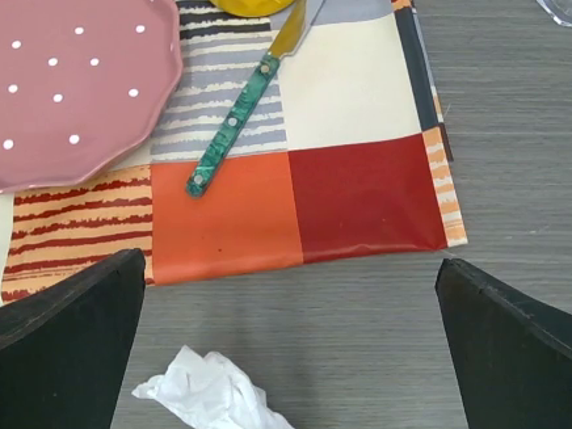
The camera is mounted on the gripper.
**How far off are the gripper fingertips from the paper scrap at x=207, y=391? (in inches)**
about 6 inches

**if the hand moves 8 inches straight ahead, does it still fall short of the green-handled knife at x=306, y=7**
yes

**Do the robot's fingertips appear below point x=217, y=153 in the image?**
yes

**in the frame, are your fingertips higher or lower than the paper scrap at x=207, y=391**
higher

